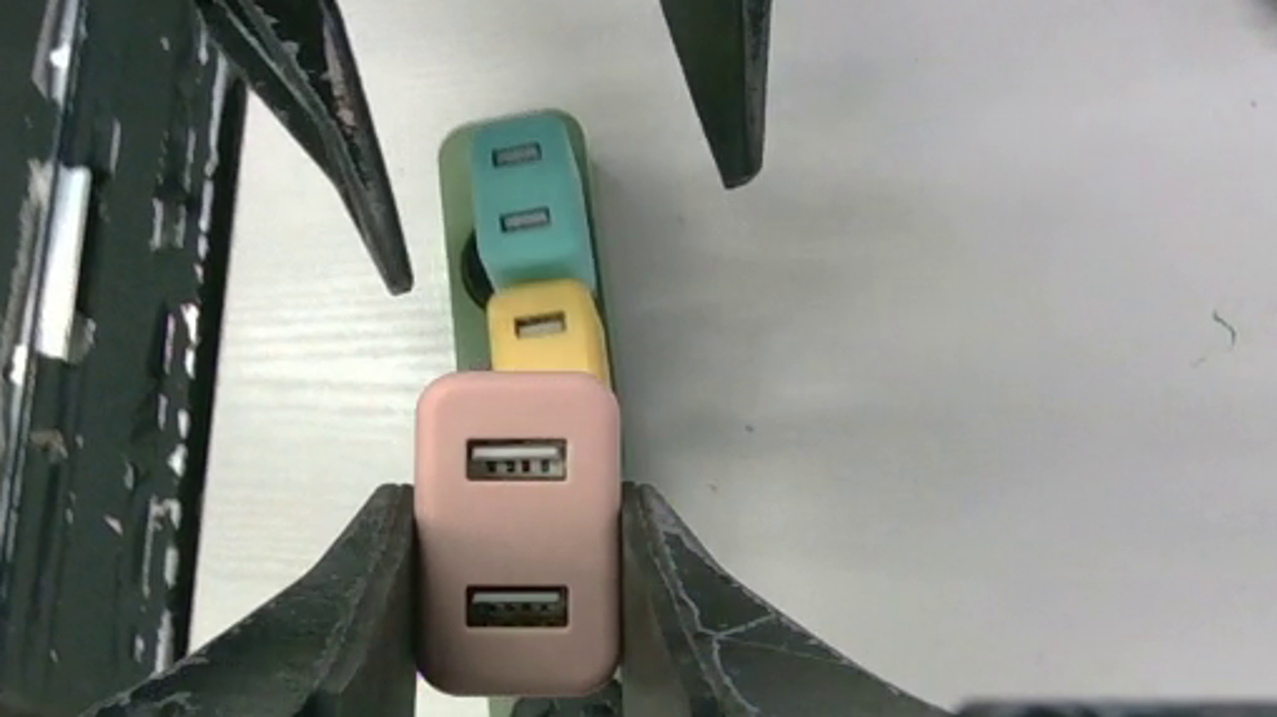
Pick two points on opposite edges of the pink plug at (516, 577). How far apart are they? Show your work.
True span ≈ 3.9 cm
Opposite edges: (516, 372), (516, 695)
Apparent span = 695 - 372 = 323 px
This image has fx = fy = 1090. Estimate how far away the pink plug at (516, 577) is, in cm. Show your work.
Depth = focal length · true span / apparent span = 1090 · 3.9 / 323 = 13.2 cm
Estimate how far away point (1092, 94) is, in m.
0.33
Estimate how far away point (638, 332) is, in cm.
33.7
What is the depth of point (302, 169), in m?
0.37
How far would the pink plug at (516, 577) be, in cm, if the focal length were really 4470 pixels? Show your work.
Depth = focal length · true span / apparent span = 4470 · 3.9 / 323 = 54.0 cm
